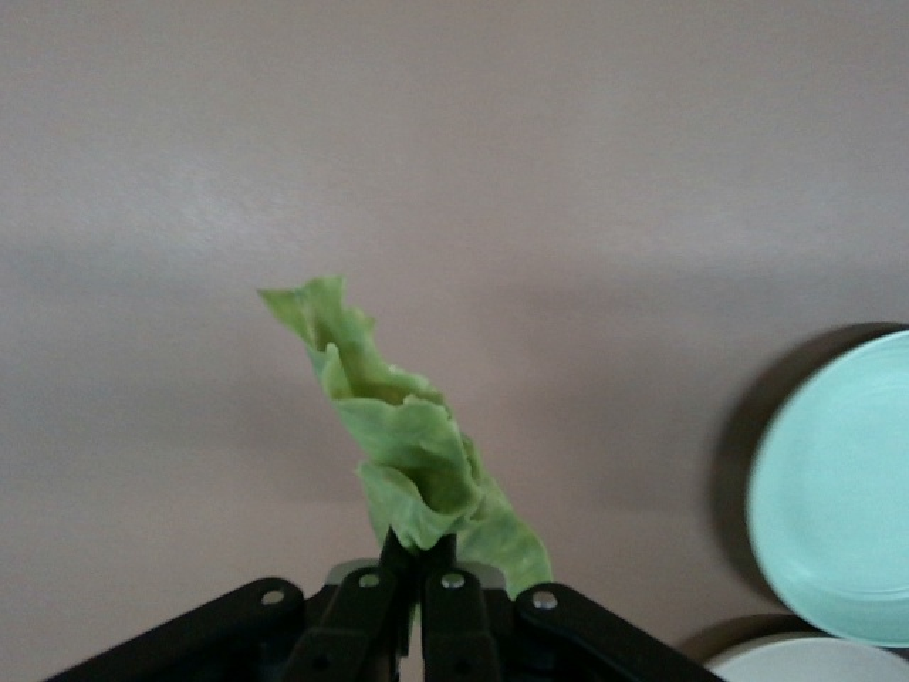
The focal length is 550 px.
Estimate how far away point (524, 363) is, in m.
0.33
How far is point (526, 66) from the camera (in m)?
0.30
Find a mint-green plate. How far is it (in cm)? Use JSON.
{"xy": [828, 483], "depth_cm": 33.6}
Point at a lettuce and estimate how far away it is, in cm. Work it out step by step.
Position in the image: (428, 483)
Endpoints: (358, 467), (448, 406)
Apparent span = √((448 - 358)² + (467 - 406)²) = 109 px
True span ≈ 2.7 cm
Depth = focal length × true span / apparent span = 550 × 2.7 / 109 = 13.6 cm
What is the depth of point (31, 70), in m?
0.30
